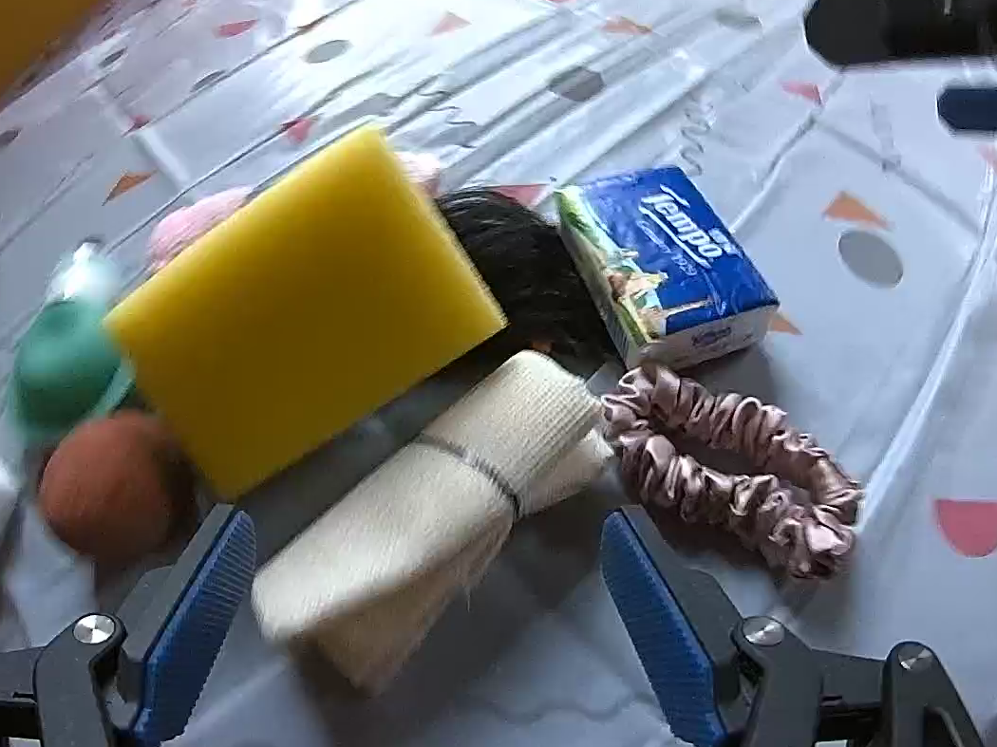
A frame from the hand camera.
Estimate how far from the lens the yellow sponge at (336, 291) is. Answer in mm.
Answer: 156 millimeters
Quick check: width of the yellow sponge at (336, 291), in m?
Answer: 0.068 meters
